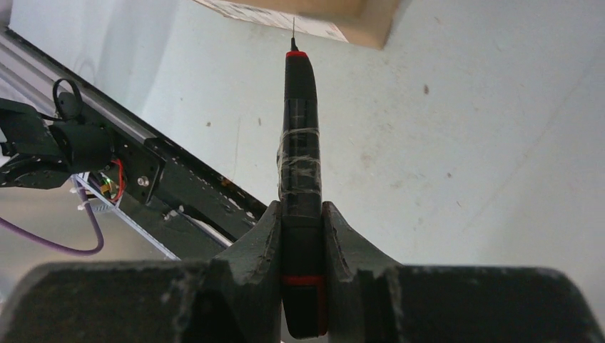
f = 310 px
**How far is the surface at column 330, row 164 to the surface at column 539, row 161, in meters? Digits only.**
0.184

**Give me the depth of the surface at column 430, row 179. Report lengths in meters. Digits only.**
0.290

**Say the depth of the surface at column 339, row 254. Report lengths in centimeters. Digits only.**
8.5

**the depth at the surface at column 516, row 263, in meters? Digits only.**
0.276

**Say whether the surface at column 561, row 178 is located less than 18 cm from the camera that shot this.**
nope

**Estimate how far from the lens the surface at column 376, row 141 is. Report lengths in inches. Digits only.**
11.9

